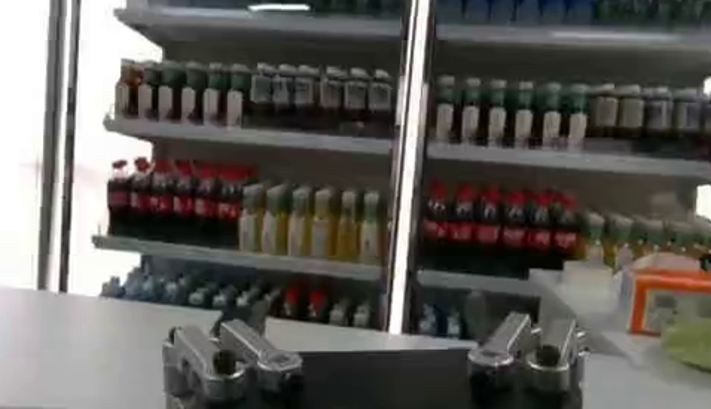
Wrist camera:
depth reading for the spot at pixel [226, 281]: 168 centimetres
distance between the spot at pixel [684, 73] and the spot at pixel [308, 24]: 117 centimetres
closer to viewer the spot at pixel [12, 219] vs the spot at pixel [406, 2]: the spot at pixel [406, 2]
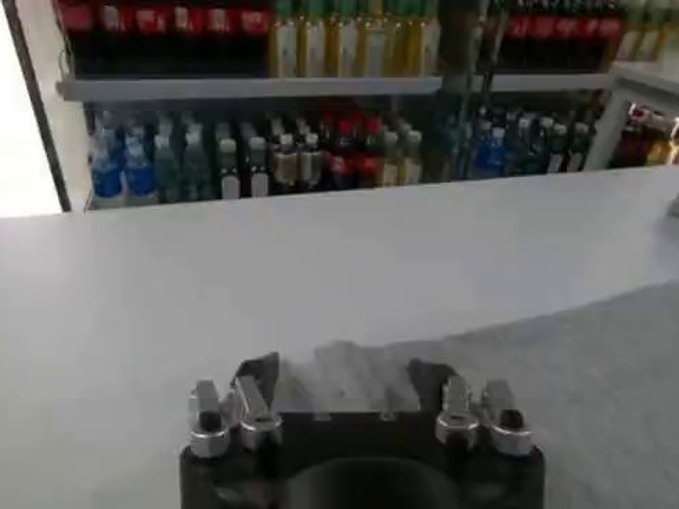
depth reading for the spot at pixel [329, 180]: 125 centimetres
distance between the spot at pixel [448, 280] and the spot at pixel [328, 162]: 94 centimetres
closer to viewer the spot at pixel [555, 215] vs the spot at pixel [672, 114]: the spot at pixel [555, 215]
